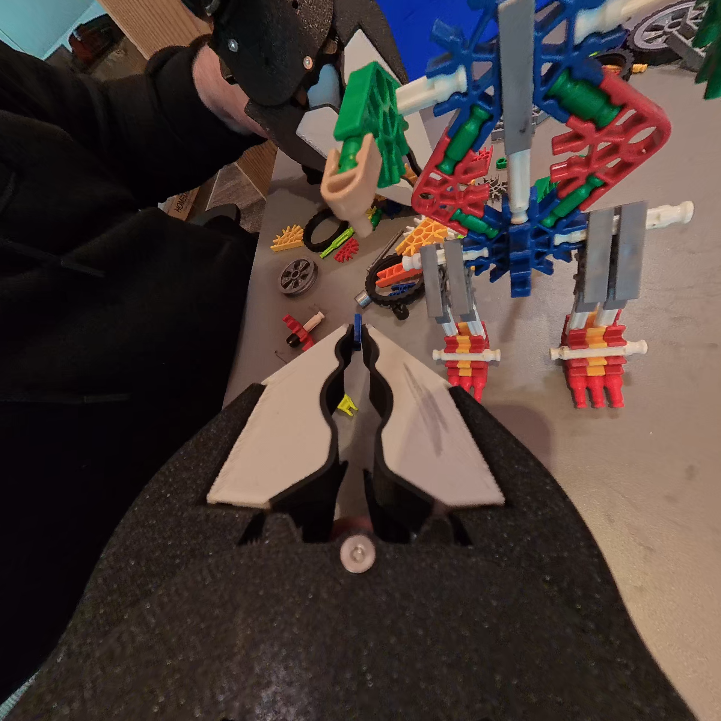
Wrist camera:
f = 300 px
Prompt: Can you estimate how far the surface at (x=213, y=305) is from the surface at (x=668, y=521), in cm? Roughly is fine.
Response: 29

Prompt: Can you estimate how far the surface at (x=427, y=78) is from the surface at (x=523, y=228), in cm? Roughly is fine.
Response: 5

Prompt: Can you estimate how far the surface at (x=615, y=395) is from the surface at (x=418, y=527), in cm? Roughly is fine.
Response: 11

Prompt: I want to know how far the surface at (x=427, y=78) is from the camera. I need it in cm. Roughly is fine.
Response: 7

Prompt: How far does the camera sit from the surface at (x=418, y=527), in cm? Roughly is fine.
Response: 7

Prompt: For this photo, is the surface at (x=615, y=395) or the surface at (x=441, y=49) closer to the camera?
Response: surface at (x=615, y=395)

